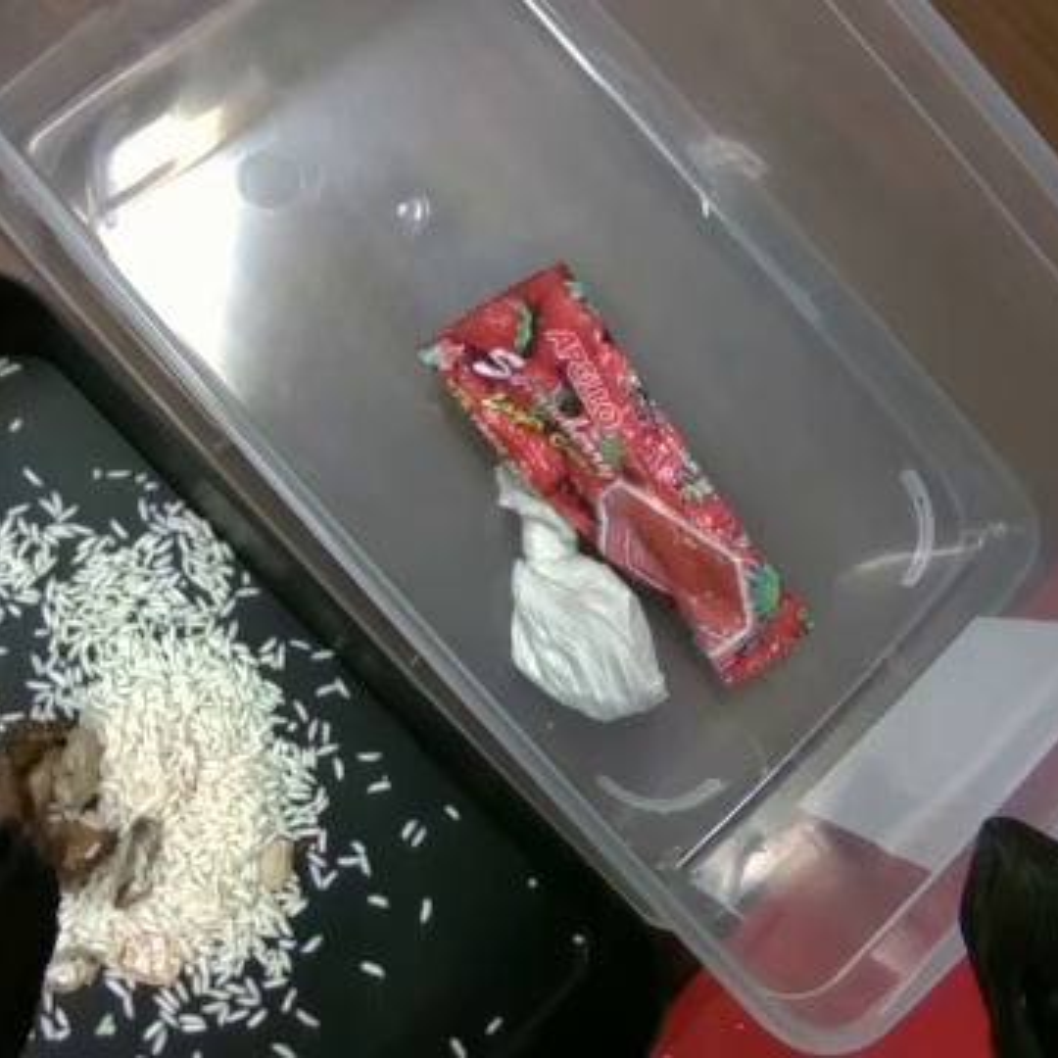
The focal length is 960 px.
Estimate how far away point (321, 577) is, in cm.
27.2
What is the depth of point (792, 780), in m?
0.293
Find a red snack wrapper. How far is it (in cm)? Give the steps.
Pixel: (530, 362)
Edges: (487, 304), (771, 661)
Size in the image = √((771 − 487)² + (661 − 304)²) = 456 px
True size ≈ 13.4 cm
Depth = focal length × true size ÷ size in the image = 960 × 13.4 ÷ 456 = 28.2 cm
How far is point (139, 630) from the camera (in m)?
0.268
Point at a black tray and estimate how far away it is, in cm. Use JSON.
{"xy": [530, 956], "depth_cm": 27.7}
